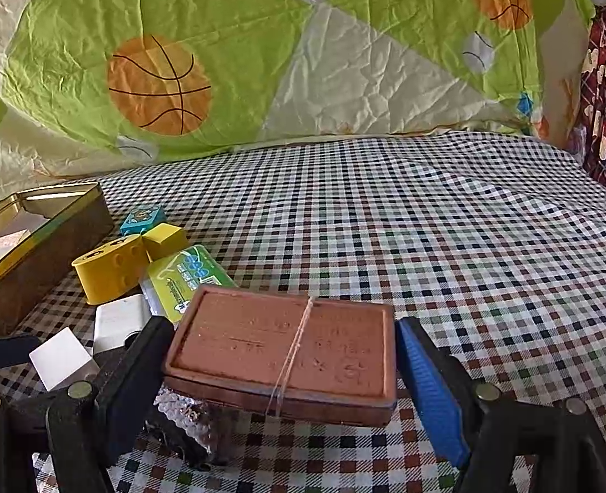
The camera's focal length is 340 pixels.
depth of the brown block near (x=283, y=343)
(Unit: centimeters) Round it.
11 cm
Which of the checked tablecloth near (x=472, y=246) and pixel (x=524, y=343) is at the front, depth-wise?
pixel (x=524, y=343)
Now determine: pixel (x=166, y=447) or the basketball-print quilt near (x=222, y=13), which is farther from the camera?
the basketball-print quilt near (x=222, y=13)
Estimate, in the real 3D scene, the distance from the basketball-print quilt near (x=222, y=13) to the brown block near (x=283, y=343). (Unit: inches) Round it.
18 in
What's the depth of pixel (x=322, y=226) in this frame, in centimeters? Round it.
30 cm
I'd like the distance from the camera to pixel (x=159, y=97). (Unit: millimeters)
421 mm
